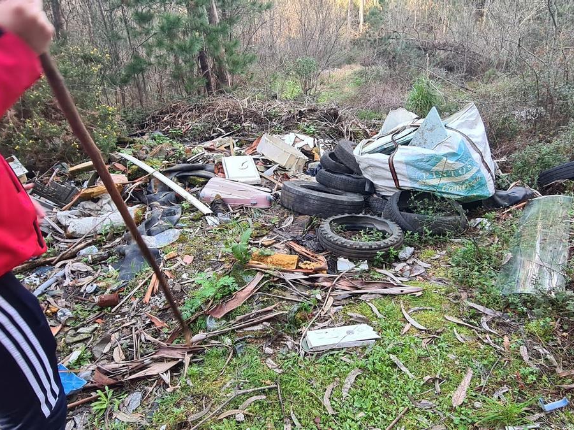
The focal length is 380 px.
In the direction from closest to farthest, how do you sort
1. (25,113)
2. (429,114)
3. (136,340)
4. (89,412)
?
1. (89,412)
2. (136,340)
3. (429,114)
4. (25,113)

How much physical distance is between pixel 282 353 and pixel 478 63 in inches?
441

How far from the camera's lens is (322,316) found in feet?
9.34

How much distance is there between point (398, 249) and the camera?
359 centimetres

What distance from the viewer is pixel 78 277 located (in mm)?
3600

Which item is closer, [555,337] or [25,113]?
[555,337]

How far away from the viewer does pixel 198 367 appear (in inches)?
97.3

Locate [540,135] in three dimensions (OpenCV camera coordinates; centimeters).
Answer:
(395, -124, 572)

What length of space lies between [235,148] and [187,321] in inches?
161

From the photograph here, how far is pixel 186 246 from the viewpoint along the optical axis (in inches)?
154

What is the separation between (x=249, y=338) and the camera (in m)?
2.67

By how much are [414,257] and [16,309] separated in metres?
3.17

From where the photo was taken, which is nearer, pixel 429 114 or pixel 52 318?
pixel 52 318

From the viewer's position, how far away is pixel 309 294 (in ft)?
10.0

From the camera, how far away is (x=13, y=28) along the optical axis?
99cm

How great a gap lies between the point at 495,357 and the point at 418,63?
34.5 ft

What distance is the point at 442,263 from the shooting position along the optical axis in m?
3.45

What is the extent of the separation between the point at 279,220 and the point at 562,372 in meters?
2.98

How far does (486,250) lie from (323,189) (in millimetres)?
2114

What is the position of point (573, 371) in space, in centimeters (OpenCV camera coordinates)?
(169, 92, 215)

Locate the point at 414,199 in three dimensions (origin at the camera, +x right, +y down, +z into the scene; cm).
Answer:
(141, -17, 415)

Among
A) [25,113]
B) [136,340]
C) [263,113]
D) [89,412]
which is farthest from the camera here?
[263,113]

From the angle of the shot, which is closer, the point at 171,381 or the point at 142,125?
the point at 171,381
